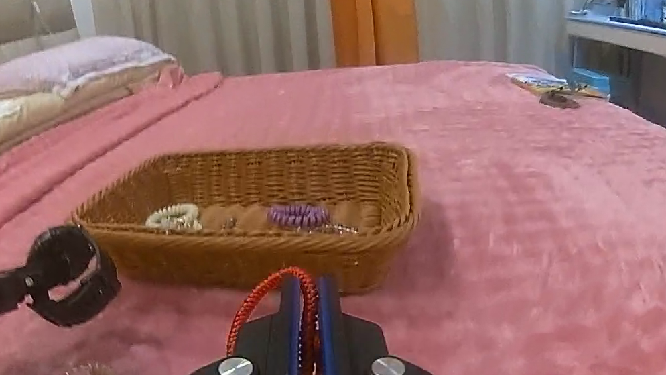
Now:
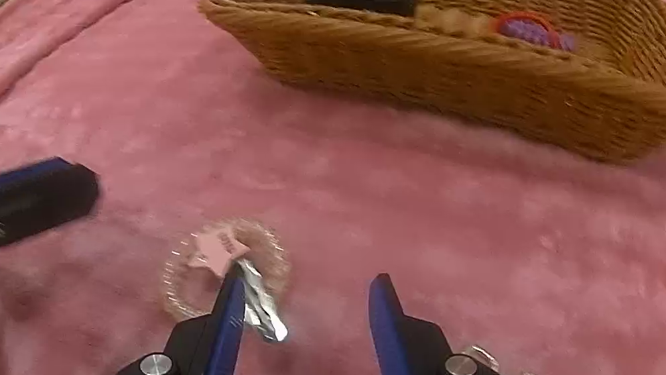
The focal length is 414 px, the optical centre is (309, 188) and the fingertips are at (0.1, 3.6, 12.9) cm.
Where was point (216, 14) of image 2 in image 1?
[78, 230]
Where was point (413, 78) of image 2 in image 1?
[204, 266]
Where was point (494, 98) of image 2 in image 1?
[256, 270]
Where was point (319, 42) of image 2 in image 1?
[139, 249]
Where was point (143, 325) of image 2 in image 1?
out of view
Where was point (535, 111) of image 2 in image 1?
[279, 275]
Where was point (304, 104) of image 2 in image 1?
[140, 291]
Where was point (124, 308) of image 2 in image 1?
out of view
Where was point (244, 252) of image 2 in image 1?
out of view
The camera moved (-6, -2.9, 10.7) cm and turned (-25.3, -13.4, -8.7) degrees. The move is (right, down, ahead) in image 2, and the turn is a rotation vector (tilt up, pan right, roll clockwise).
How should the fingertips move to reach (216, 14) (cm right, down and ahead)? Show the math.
Match in image 1: (78, 230)
Lens distortion: too large to triangulate
Depth ≈ 20.6 cm
Right of the camera ≈ -5.1 cm
Down from the camera ≈ -9.4 cm
Offset = (right, down, depth) − fingertips = (-5.1, -9.4, 20.6) − (0.1, 3.6, 12.9) = (-5.2, -13.0, 7.7) cm
Between the fingers? no
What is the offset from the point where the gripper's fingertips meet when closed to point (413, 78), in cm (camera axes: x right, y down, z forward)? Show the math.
Match in image 1: (204, 266)
Lens distortion: too large to triangulate
Depth ≈ 19.8 cm
Right of the camera ≈ 5.2 cm
Down from the camera ≈ -5.5 cm
Offset = (right, down, depth) − fingertips = (5.2, -5.5, 19.8) − (0.1, 3.6, 12.9) = (5.1, -9.1, 6.9) cm
Between the fingers? no
